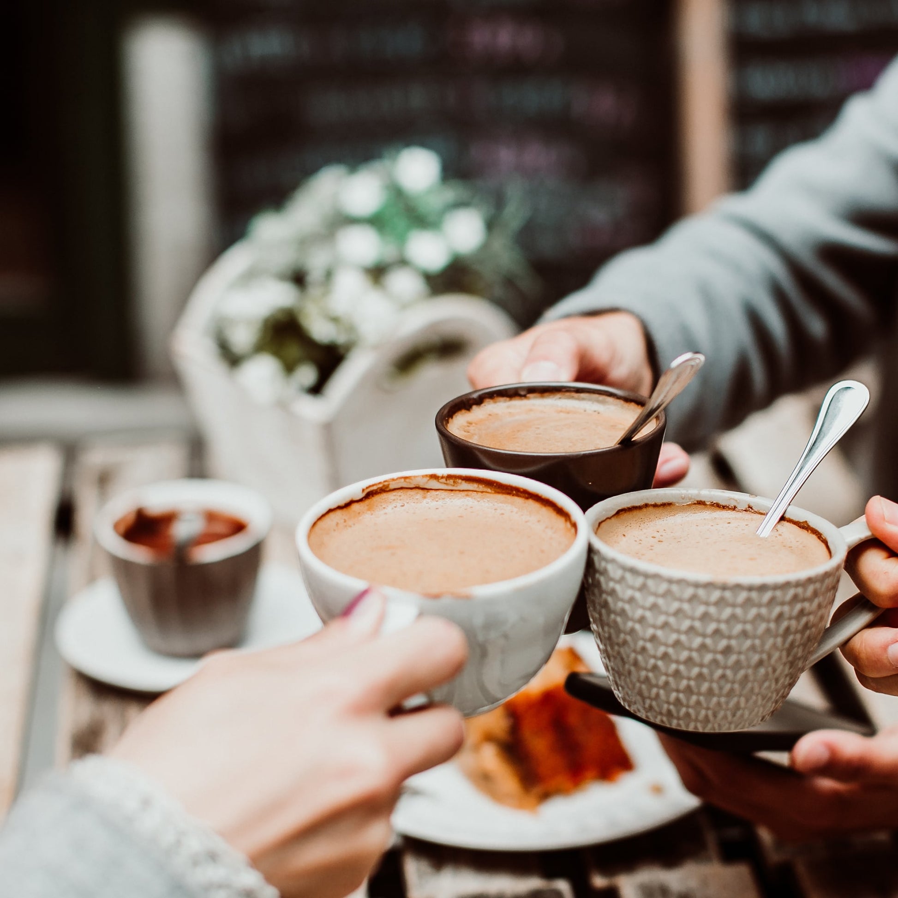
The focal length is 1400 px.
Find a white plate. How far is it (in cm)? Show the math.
Position in the image: (557, 816)
Endpoints: (392, 824), (678, 779)
Size in pixels = √((678 - 392)² + (824 - 779)²) = 290 px
Physical size ≈ 13.7 cm
Depth = focal length × physical size / size in pixels = 1400 × 13.7 / 290 = 66.1 cm
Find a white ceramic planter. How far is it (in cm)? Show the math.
Position in the image: (344, 408)
Endpoints: (199, 416), (514, 330)
Size in pixels = √((514 - 199)² + (416 - 330)²) = 327 px
Physical size ≈ 21.5 cm
Depth = focal length × physical size / size in pixels = 1400 × 21.5 / 327 = 92.0 cm
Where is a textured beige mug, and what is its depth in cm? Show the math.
Position in the image: (712, 623)
Endpoints: (594, 631), (879, 613)
Size in pixels = √((879 - 594)² + (631 - 613)²) = 286 px
Physical size ≈ 10.4 cm
Depth = focal length × physical size / size in pixels = 1400 × 10.4 / 286 = 50.9 cm
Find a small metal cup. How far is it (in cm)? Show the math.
Position in the image: (193, 582)
Endpoints: (182, 655), (193, 480)
Size in pixels = √((193 - 182)² + (655 - 480)²) = 175 px
Physical size ≈ 9.7 cm
Depth = focal length × physical size / size in pixels = 1400 × 9.7 / 175 = 77.6 cm
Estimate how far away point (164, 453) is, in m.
1.100
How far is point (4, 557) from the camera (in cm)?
91.1
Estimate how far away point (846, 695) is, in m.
0.763
